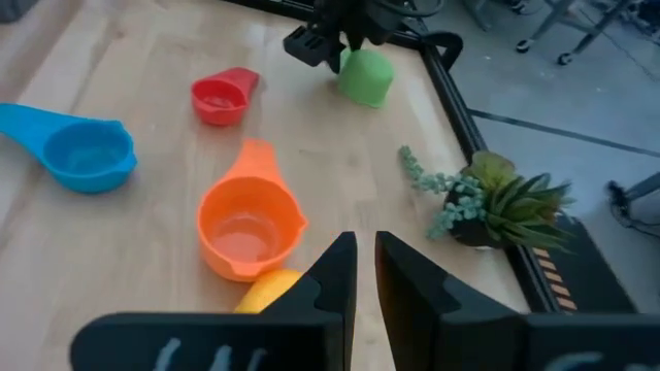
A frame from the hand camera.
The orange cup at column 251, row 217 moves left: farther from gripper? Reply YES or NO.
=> YES
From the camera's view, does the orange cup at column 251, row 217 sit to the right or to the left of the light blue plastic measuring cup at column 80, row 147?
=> Right
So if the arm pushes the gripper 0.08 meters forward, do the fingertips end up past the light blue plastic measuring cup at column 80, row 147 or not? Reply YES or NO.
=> NO
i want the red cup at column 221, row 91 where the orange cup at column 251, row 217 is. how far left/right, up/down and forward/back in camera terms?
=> Right: 0.051 meters, down: 0.139 meters and back: 0.069 meters
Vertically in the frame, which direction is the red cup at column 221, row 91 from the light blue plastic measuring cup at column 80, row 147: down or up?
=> Up
